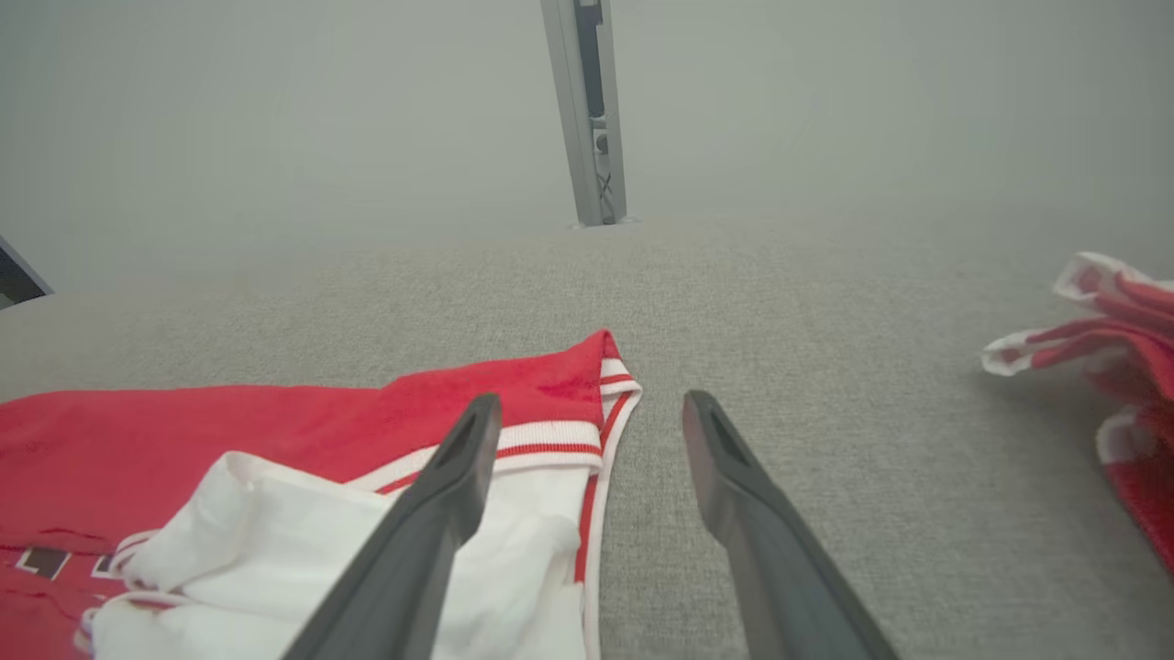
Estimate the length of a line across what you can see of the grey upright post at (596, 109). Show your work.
Actual size ≈ 7.2 cm
Opposite edges: (560, 115), (618, 106)
Size in pixels = √((618 - 560)² + (115 - 106)²) = 59 px
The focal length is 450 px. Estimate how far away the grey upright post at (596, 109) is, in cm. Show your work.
Distance = focal length × actual size / size in pixels = 450 × 7.2 / 59 = 54.9 cm
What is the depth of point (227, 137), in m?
0.598
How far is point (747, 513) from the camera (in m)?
0.077
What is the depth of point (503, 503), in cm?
14.8
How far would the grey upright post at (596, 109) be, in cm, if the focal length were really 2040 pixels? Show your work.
Distance = focal length × actual size / size in pixels = 2040 × 7.2 / 59 = 248.9 cm
